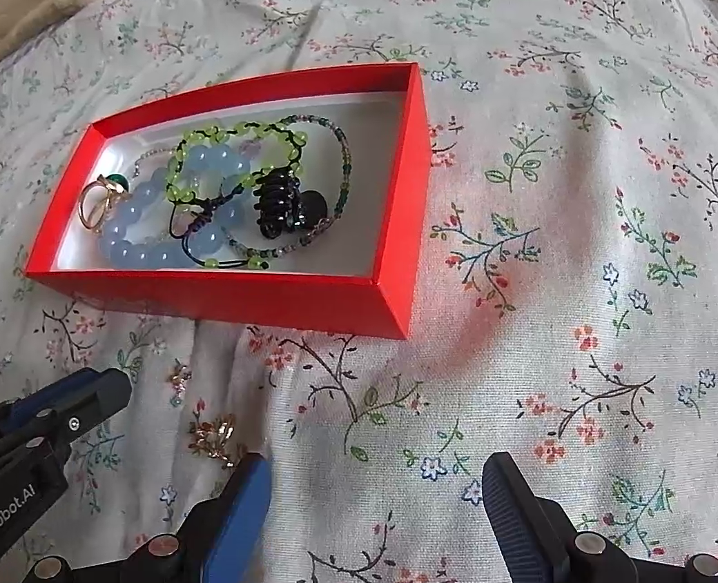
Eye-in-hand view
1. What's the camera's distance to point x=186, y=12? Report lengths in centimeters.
around 33 cm
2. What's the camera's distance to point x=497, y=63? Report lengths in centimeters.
around 22 cm
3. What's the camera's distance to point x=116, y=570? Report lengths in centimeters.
around 6 cm
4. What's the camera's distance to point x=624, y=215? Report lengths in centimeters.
around 16 cm
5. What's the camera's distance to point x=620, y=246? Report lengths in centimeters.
around 16 cm
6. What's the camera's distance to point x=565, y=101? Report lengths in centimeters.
around 20 cm
